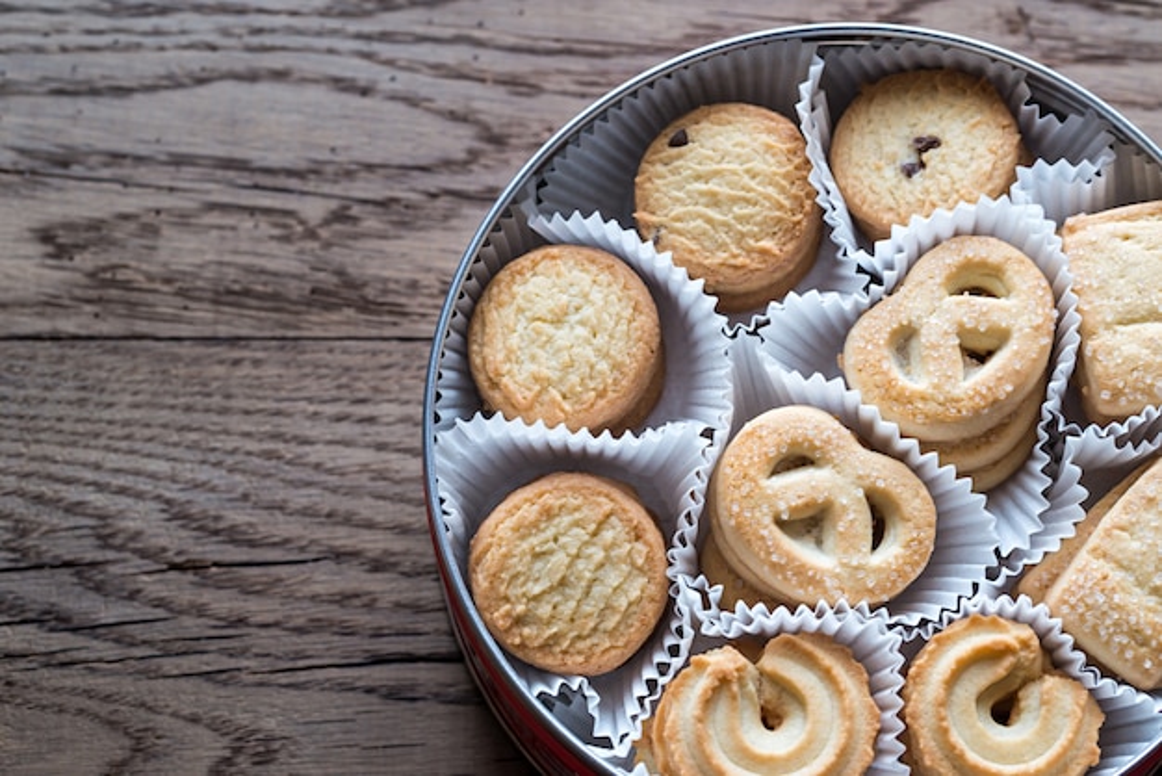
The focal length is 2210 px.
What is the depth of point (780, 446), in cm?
50.7
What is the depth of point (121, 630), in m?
0.573
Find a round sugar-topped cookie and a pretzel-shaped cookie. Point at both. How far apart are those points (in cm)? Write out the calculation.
Round sugar-topped cookie: at (732, 201), depth ≈ 54.4 cm
Pretzel-shaped cookie: at (819, 511), depth ≈ 50.7 cm
Gap across the image ≈ 7.6 cm
Depth gap = 54.4 − 50.7 = 3.7 cm
Distance = √(gap across the image² + depth gap²) = √(7.6² + 3.7²) = 8.5 cm
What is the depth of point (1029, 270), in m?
0.519
